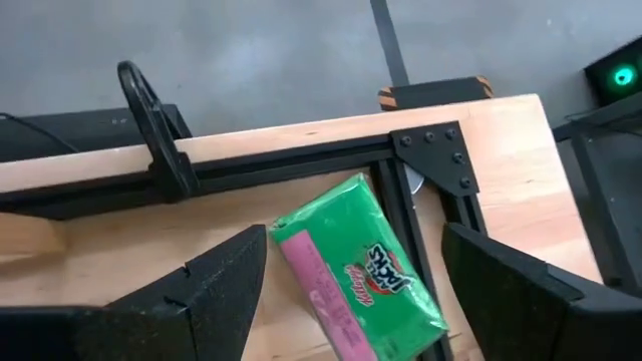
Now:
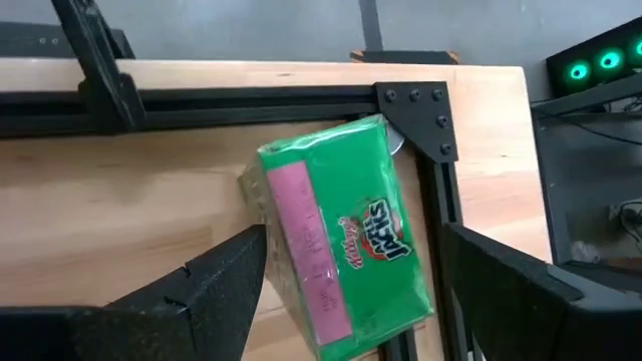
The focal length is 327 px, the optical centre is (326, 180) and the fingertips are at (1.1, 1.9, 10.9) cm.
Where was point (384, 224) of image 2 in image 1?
[384, 263]
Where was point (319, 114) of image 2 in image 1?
[344, 165]
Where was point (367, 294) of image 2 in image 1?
[383, 325]
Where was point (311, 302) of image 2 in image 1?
[337, 339]
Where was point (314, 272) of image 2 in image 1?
[335, 316]
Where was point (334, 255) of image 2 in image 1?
[347, 298]
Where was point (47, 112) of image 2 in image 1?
[126, 189]
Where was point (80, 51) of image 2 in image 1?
[150, 141]
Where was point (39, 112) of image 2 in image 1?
[121, 190]
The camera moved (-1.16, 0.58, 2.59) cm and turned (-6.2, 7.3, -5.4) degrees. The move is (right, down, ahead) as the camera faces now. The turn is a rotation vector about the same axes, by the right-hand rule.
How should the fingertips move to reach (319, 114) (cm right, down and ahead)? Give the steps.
Same point in image 1: (344, 165)
Lens distortion: small
Corrected for the turn = (344, 165) rotated by (6.2, -7.3, 5.4) degrees = (305, 129)
Disparity in y = 129 − 114 = 15 px
Pixels from centre = 129 − 180 = -51 px
Depth = (focal length × move down − pixels from centre × move ahead) ÷ disparity = (327 × 0.58 − (-51) × 2.59) ÷ 15 = (189.66 − (-132.09)) ÷ 15 = 321.75 ÷ 15 = 21.4 cm
Right of the camera = (x − centre x) × depth ÷ focal length = (319 − 326) × 21.4 ÷ 327 = -0.5 cm
Down from the camera = (y − centre y) × depth ÷ focal length = (114 − 180) × 21.4 ÷ 327 = -4.3 cm
From the fingertips = (right, down, depth) − fingertips = (-0.5, -4.3, 21.4) − (1.1, 1.9, 10.9) = (-1.6, -6.2, 10.5) cm
Between the fingers? no
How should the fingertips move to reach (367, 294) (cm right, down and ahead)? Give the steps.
Same point in image 1: (383, 325)
Lens distortion: small
Corrected for the turn = (383, 325) rotated by (6.2, -7.3, 5.4) degrees = (328, 286)
Disparity in x = 328 − 367 = -39 px
Pixels from centre = 328 − 326 = 2 px
Depth = (focal length × move right − pixels from centre × move ahead) ÷ disparity = (327 × (-1.16) − 2 × 2.59) ÷ (-39) = (-379.32 − 5.18) ÷ (-39) = -384.5 ÷ (-39) = 9.9 cm
Right of the camera = (x − centre x) × depth ÷ focal length = (367 − 326) × 9.9 ÷ 327 = 1.2 cm
Down from the camera = (y − centre y) × depth ÷ focal length = (294 − 180) × 9.9 ÷ 327 = 3.5 cm
From the fingertips = (right, down, depth) − fingertips = (1.2, 3.5, 9.9) − (1.1, 1.9, 10.9) = (0.1, 1.6, -1.0) cm
Between the fingers? maybe
